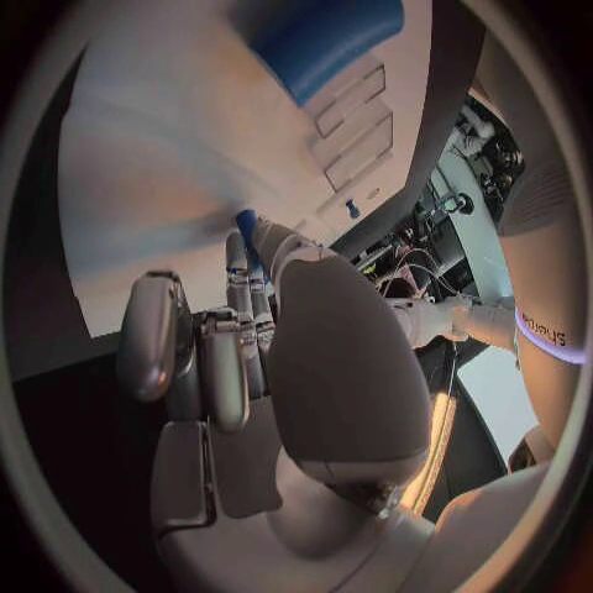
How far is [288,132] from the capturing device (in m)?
0.090

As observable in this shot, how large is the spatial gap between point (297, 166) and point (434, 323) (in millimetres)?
479

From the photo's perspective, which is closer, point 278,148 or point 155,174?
point 155,174

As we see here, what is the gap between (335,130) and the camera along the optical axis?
0.089 meters

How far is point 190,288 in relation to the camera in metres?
0.183

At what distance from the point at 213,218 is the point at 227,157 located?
1.73 inches

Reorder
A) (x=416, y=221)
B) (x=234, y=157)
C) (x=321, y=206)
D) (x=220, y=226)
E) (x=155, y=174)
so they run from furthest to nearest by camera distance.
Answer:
(x=416, y=221) → (x=321, y=206) → (x=220, y=226) → (x=234, y=157) → (x=155, y=174)

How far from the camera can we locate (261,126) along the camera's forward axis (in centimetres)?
7.9

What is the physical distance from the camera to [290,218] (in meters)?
0.181

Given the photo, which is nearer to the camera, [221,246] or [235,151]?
[235,151]

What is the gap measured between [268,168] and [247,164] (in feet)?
0.059

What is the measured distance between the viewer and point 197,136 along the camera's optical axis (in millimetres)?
63

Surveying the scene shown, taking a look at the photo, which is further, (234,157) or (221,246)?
(221,246)

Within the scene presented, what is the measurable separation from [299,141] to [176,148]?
0.266 ft

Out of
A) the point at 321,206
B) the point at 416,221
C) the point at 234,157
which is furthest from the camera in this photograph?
the point at 416,221

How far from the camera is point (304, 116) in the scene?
0.084m

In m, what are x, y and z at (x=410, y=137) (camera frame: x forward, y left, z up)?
(0.140, -0.145, 0.156)

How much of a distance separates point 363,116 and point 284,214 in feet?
0.351

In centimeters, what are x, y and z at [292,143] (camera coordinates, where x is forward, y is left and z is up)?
(10.0, 0.1, 8.6)

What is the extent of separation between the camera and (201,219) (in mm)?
110

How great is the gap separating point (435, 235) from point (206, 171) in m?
1.619

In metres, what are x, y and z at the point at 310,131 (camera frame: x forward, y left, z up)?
(0.096, -0.013, 0.092)

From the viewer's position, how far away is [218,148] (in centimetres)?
7.5
